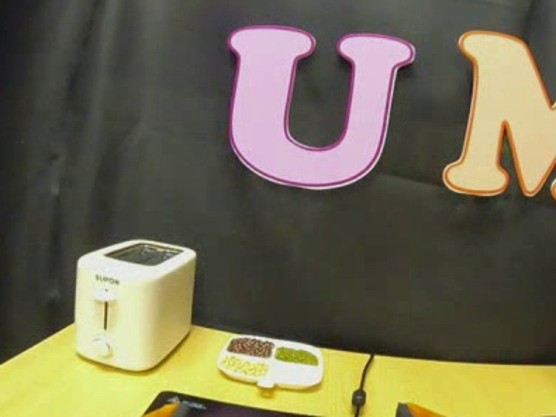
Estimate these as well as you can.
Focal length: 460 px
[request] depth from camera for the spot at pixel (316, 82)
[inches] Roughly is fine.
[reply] Around 29 in
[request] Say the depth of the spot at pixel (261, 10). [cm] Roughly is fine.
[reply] Around 75 cm
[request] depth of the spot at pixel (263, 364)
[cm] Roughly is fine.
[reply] Around 62 cm
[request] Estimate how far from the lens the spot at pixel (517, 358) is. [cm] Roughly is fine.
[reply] Around 70 cm
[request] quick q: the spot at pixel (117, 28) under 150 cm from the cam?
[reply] Yes
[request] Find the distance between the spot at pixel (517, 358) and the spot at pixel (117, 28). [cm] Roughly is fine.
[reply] Around 103 cm
